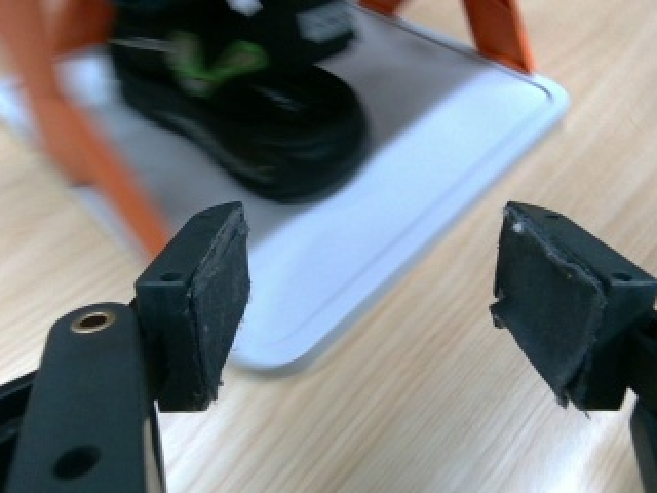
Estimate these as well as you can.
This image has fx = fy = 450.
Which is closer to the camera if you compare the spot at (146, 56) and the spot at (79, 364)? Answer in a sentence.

Weighing the spot at (146, 56) against the spot at (79, 364) for camera distance, the nearer is the spot at (79, 364).

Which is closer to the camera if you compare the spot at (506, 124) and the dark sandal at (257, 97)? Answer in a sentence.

Weighing the spot at (506, 124) against the dark sandal at (257, 97) for camera distance, the nearer is the dark sandal at (257, 97).

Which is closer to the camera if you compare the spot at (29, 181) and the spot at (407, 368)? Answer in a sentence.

Weighing the spot at (29, 181) against the spot at (407, 368) for camera distance, the nearer is the spot at (407, 368).

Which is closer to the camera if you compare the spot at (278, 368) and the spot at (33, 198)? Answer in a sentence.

Weighing the spot at (278, 368) against the spot at (33, 198) for camera distance, the nearer is the spot at (278, 368).

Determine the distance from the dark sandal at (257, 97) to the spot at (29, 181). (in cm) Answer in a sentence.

The distance from the dark sandal at (257, 97) to the spot at (29, 181) is 12.8 centimeters.

